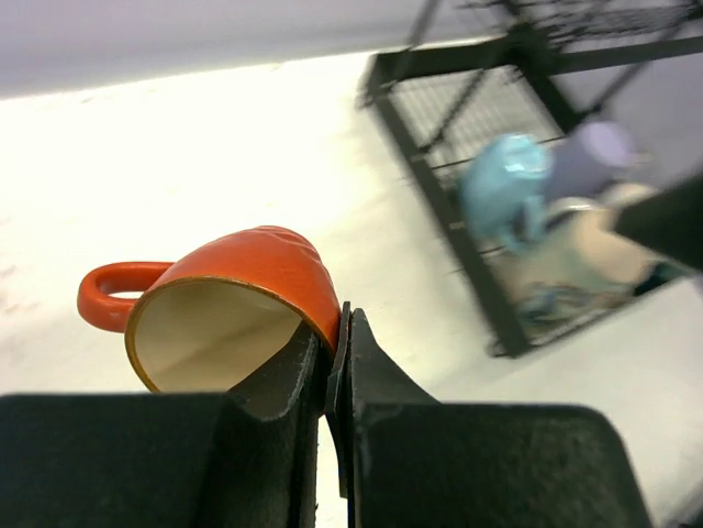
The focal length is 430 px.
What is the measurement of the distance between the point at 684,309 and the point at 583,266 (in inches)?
14.17

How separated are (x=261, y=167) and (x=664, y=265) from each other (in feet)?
1.581

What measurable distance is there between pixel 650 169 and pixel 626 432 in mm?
423

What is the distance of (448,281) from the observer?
511mm

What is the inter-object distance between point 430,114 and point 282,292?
0.557m

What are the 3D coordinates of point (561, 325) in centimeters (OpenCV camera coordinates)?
(21.0, 5.9, 44.0)

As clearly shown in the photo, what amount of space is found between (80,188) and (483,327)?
464mm

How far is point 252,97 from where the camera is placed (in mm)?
549

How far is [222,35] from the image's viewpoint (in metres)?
0.547

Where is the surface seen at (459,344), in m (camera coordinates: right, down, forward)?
(0.114, 0.087, 0.480)

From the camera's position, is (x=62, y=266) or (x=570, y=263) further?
(x=62, y=266)

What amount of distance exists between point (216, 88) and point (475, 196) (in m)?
0.350

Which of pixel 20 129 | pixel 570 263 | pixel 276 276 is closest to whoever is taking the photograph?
pixel 276 276

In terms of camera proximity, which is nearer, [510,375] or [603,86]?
[510,375]

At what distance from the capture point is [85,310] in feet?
0.433

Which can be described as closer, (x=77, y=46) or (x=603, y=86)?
(x=77, y=46)

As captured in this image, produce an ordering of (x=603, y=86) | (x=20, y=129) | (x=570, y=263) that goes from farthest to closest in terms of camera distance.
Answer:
(x=603, y=86)
(x=20, y=129)
(x=570, y=263)

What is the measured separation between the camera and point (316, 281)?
0.437ft

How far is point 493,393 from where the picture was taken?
1.532 feet

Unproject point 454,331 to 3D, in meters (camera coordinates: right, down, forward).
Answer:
(0.109, 0.073, 0.485)

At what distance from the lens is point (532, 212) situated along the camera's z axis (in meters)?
0.452

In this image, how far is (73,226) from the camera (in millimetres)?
423

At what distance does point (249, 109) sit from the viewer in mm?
540
